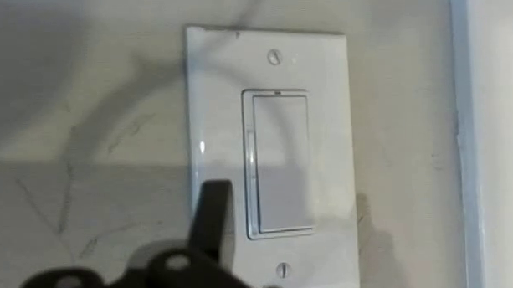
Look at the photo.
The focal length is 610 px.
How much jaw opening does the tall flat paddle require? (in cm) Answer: About 3.1 cm, judging by the image.
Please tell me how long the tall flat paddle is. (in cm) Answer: I'd guess 6.5 cm.
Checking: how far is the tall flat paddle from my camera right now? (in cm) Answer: Depth: 27.7 cm.
